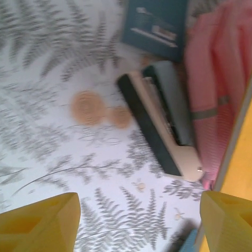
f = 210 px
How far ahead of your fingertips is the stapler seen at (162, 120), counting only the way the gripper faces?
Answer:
Around 14.3 centimetres.
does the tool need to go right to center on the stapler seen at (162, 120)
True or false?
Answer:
True.
